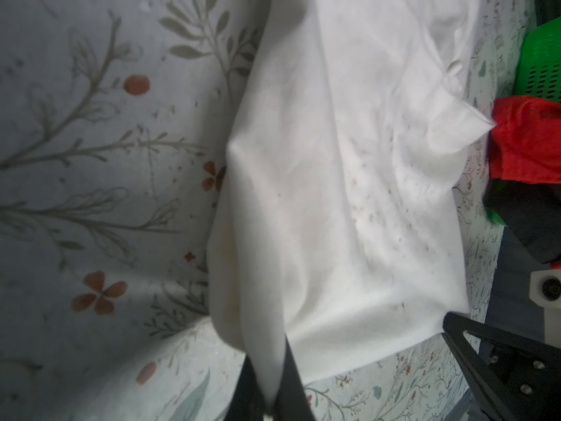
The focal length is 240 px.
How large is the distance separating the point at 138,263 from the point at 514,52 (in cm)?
57.7

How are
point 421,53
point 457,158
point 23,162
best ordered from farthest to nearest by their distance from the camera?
point 457,158 > point 421,53 > point 23,162

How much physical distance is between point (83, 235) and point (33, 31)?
0.052 m

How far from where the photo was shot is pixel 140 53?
0.072 m

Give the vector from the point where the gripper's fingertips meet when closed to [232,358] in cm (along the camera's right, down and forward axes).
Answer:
(-1.7, 1.6, 2.0)

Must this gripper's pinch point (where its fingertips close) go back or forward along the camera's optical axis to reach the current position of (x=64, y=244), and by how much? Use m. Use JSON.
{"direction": "back", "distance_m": 0.027}

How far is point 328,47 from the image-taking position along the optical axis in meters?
0.097

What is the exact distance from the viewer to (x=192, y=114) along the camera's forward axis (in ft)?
0.279

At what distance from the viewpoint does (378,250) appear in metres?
0.145

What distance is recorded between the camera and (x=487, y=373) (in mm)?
199

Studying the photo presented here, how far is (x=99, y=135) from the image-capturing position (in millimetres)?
69

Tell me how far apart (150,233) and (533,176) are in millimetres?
466

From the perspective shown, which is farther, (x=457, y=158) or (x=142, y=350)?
(x=457, y=158)

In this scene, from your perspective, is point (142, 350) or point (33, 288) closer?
point (33, 288)

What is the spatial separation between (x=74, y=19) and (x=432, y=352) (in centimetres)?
44.3

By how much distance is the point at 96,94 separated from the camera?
6.7cm

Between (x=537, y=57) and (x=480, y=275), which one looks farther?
(x=480, y=275)

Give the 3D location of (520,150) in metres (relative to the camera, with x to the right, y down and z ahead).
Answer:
(0.330, -0.077, 0.345)

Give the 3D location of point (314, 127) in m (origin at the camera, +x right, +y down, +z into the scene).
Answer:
(0.013, -0.031, 0.095)

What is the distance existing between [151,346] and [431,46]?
0.665ft

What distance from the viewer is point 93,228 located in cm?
7.1

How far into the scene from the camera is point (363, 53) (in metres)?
0.107

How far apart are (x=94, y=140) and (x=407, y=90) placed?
160 mm

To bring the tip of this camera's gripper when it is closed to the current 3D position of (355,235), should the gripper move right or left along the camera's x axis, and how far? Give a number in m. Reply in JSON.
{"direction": "right", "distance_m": 0.043}

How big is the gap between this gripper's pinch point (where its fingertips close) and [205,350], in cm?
3.0

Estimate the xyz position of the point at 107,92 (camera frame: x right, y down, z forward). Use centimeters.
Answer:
(-5.2, -3.3, 6.9)

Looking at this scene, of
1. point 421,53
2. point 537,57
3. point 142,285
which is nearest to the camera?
point 142,285
